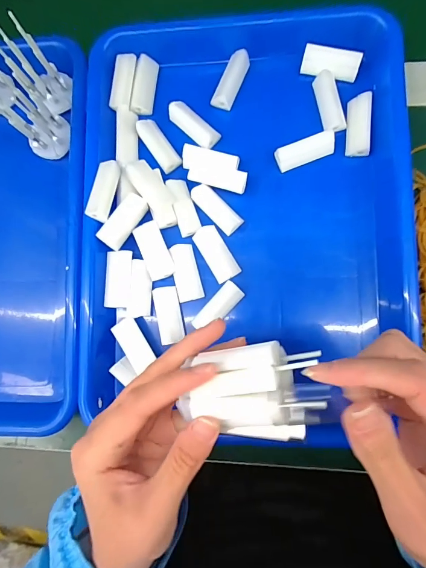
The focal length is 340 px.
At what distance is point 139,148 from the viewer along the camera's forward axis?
29.4 centimetres

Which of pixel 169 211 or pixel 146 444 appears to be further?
pixel 169 211

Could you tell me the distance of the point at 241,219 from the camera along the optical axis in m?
0.277

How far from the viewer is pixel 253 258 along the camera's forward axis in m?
0.274

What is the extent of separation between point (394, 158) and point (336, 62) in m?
0.094

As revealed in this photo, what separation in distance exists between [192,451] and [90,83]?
11.36 inches

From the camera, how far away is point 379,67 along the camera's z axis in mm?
265

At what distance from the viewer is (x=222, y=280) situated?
27.3 centimetres

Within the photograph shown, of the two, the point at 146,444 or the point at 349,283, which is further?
the point at 349,283

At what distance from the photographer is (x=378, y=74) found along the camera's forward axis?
10.53 inches

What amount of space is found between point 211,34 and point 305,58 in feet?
0.286

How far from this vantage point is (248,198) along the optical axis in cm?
28.0

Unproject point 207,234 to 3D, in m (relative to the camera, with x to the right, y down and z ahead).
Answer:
(-0.004, -0.041, 0.275)

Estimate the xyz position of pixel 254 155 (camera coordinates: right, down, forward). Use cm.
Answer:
(3.5, -10.8, 28.4)

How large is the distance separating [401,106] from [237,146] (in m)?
0.126

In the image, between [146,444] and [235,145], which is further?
[235,145]

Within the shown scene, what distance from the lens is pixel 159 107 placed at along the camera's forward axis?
0.293m

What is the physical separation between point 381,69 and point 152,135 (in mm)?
188

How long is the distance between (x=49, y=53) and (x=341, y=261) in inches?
11.60

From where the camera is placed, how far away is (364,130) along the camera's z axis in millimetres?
269

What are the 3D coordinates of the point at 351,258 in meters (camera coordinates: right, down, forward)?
(0.110, -0.020, 0.269)
